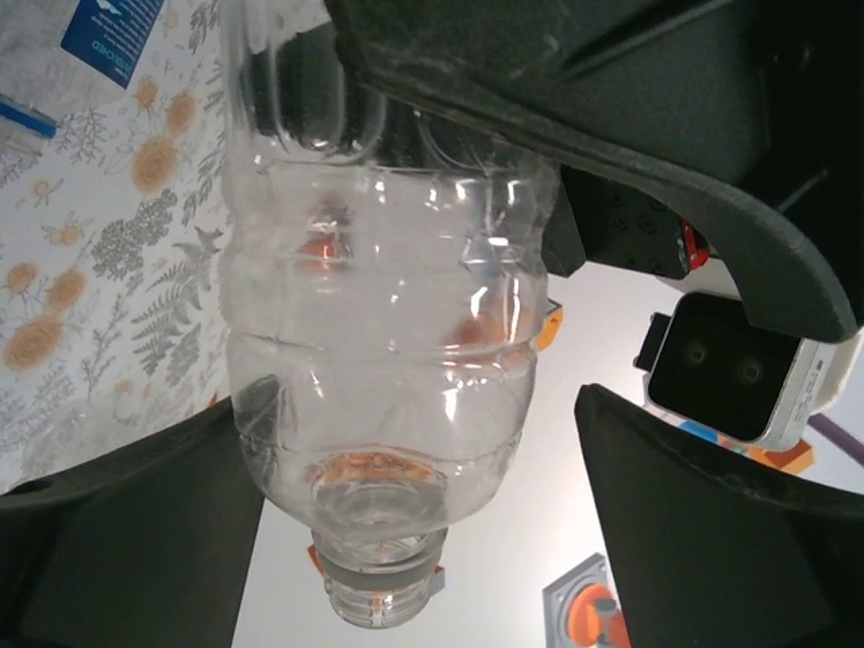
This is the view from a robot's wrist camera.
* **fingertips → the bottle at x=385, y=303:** 5.5 cm
